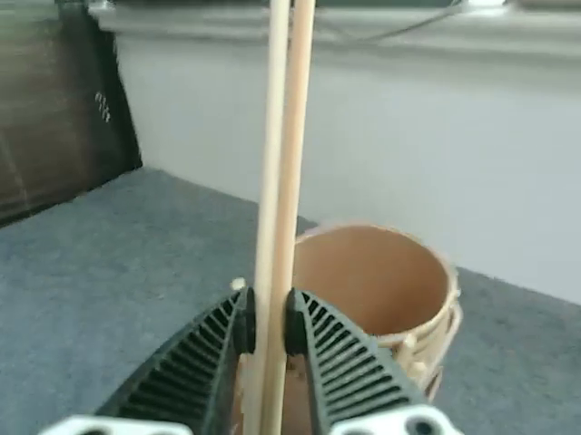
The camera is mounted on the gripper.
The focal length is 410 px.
I'd like to know which is nearer the camera: the spot at pixel (480, 328) or the spot at pixel (346, 378).
Between the spot at pixel (480, 328) and the spot at pixel (346, 378), the one that comes first in depth is the spot at pixel (346, 378).
Order the spot at pixel (369, 91) and the spot at pixel (324, 314) by distance to the camera: which is closest?
Between the spot at pixel (369, 91) and the spot at pixel (324, 314), the one more in the foreground is the spot at pixel (324, 314).
Please report the distance between the lens and the spot at pixel (399, 45).
In this image, the depth of the spot at pixel (399, 45) is roughly 385 mm.
how far the spot at pixel (399, 45) from the spot at pixel (369, 91)
The distance separating the spot at pixel (399, 45) and the spot at pixel (369, 91) is roughly 56 mm.
